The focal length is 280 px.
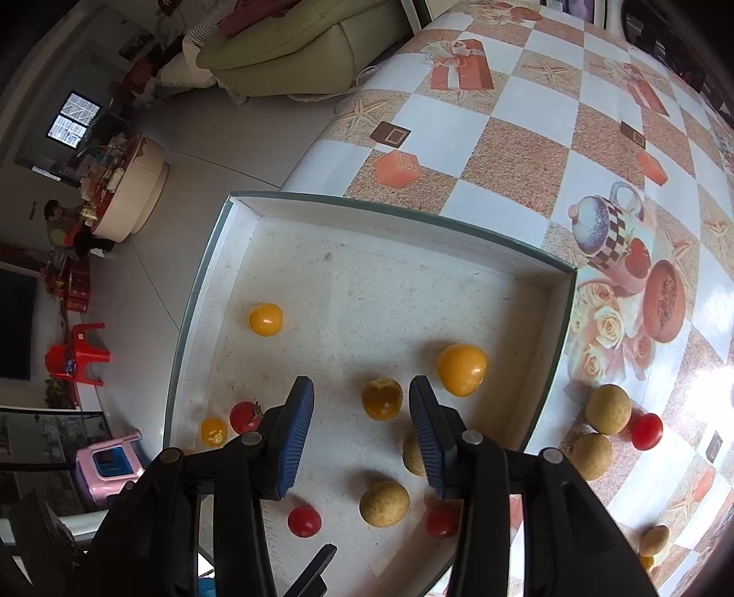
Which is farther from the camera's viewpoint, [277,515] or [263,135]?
[263,135]

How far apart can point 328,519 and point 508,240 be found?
0.617ft

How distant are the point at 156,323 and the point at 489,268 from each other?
153.7 cm

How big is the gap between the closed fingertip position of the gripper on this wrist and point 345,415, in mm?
32

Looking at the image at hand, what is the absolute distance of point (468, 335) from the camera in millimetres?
137

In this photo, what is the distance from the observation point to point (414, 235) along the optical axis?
0.464ft

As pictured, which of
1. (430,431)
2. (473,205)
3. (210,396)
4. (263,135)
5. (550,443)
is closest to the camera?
(430,431)

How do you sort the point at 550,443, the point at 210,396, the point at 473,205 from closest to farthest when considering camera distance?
the point at 550,443
the point at 473,205
the point at 210,396

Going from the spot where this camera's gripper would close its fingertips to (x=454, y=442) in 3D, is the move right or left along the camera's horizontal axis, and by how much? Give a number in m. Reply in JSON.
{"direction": "right", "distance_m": 0.027}

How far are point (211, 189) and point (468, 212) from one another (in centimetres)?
139.9

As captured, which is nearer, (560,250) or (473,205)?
(560,250)

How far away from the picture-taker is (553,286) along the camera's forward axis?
0.117 m

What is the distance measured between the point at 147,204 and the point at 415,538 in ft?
6.832

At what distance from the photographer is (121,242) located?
1.571 meters

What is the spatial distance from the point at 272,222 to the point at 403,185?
0.313 ft

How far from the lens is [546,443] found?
4.51 inches

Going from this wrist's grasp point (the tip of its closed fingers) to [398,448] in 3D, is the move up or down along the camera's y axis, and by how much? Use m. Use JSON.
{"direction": "down", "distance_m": 0.036}

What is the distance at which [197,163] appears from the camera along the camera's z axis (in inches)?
50.49

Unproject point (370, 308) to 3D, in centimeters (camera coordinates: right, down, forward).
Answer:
(0.6, -0.3, 15.6)

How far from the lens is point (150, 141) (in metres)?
1.251

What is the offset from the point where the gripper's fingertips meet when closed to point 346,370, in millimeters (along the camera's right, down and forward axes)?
(-9, -5, 27)

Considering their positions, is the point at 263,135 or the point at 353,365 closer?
the point at 353,365

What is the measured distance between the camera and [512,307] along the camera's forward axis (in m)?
0.131

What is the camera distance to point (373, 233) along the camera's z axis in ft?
0.518

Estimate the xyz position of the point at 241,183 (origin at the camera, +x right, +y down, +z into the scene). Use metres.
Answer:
(-0.521, -0.570, 1.070)

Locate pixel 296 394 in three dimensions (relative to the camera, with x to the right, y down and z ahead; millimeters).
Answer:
(-25, 32, 106)

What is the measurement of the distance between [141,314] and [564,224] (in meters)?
1.784
